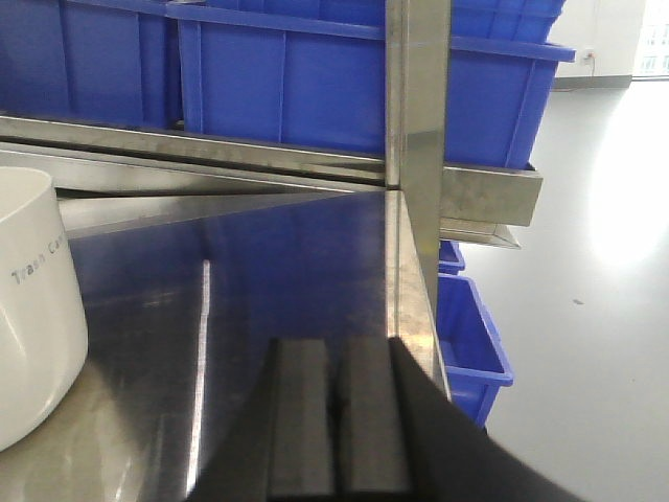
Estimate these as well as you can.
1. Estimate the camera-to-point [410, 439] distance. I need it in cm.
8.2
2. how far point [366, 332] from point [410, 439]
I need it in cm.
27.2
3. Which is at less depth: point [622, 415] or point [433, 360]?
point [433, 360]
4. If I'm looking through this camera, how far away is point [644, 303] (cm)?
190.0
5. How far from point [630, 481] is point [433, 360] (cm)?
116.4
